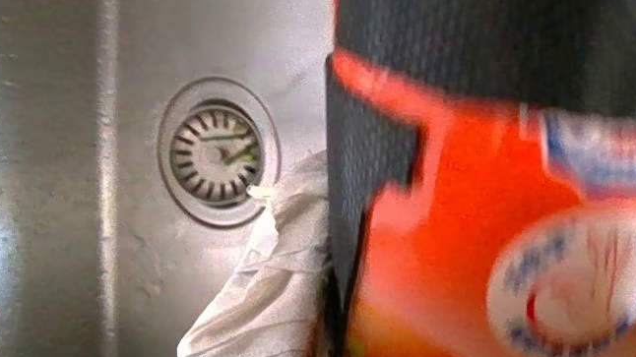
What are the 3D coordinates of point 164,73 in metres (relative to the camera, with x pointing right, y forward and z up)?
(-0.114, 0.512, 0.080)

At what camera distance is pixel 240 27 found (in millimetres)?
482

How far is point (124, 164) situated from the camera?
53.3cm

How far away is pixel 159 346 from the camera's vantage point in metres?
0.54

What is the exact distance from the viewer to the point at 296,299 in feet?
0.33

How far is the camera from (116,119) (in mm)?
533

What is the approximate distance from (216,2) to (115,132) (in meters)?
0.13

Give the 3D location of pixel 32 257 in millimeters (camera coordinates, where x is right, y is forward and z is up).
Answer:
(-209, 508, -60)

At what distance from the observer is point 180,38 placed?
1.653 feet

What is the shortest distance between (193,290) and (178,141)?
118mm

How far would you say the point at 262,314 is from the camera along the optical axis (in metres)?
0.10

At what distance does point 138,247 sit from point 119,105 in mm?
113

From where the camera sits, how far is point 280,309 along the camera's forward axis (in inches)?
3.86

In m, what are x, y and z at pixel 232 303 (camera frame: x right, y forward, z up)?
(-0.013, 0.101, -0.019)

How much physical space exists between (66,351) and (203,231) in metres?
0.15

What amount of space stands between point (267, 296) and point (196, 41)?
1.389 feet

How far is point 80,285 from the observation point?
53.9 centimetres

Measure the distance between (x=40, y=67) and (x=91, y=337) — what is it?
22.0 centimetres
